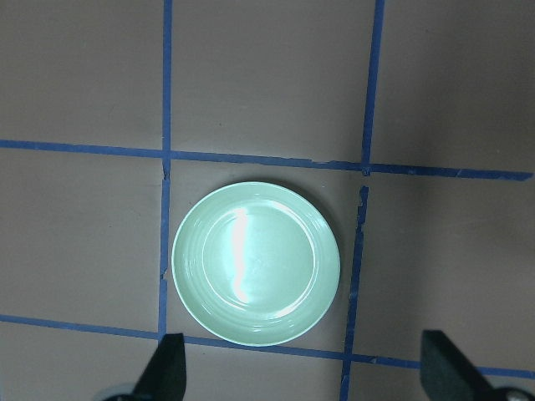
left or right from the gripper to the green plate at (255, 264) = Left.
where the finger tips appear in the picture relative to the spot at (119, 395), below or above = Above.
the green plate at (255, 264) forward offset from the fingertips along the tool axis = 318 millimeters.
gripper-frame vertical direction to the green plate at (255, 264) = Down.
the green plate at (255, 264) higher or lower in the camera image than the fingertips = Higher.
